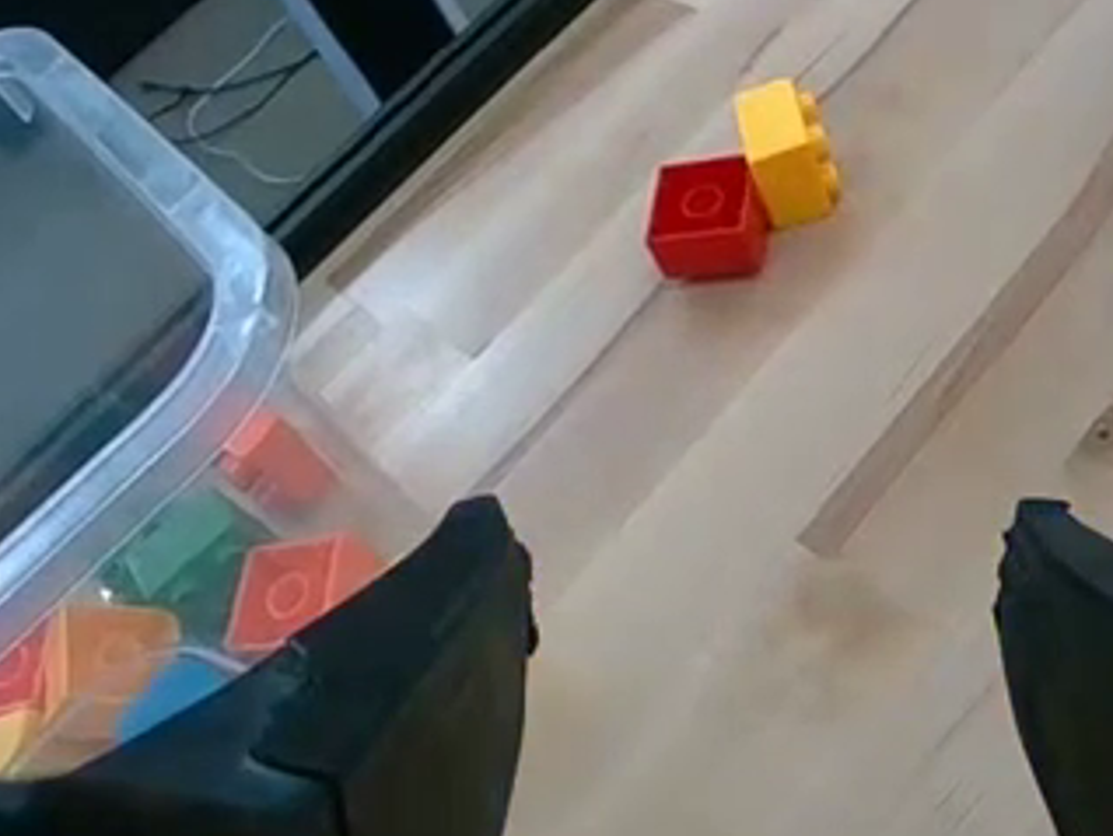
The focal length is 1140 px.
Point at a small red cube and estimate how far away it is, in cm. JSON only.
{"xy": [708, 215], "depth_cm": 34.5}
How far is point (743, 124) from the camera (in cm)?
34.7
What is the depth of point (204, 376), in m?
0.19
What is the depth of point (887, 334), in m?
0.32
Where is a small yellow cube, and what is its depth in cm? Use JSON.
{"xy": [782, 155], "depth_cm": 33.6}
